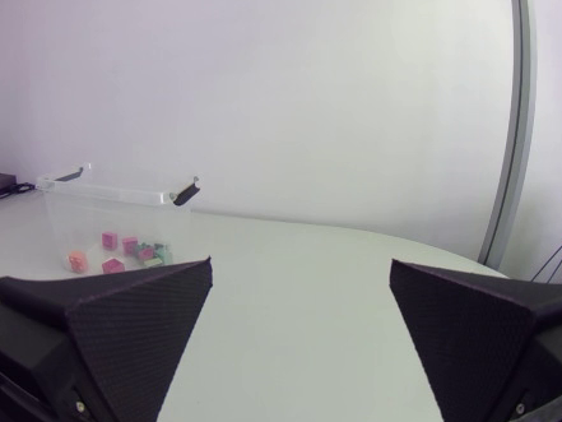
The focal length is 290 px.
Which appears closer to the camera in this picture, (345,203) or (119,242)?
(119,242)

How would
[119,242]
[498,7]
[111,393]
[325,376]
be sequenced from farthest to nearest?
[498,7], [119,242], [325,376], [111,393]

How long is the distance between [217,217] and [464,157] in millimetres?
781

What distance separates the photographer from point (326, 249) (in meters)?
0.676

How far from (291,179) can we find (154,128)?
436 mm

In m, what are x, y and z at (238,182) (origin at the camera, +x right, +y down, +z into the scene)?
(-0.121, -0.079, 0.824)

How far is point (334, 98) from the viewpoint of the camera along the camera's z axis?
2.433 ft

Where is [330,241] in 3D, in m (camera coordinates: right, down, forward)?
(0.125, 0.078, 0.725)

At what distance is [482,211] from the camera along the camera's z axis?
0.825m

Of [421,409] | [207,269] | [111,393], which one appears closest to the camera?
[111,393]

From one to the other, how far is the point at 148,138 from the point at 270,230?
1.505 feet

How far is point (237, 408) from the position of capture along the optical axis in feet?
0.850

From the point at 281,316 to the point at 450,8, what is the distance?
3.182ft

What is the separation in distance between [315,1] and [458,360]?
862mm

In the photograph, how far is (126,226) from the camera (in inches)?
15.42

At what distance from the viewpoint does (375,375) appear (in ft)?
1.025

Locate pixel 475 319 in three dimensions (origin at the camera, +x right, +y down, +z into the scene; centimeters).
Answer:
(4.9, 2.9, 5.9)

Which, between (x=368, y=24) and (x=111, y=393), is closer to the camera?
(x=111, y=393)

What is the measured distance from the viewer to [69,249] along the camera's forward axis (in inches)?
16.49

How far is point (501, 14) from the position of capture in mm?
602

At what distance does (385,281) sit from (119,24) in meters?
1.042

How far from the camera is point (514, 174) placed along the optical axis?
1.755 ft

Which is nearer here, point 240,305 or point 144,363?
point 144,363
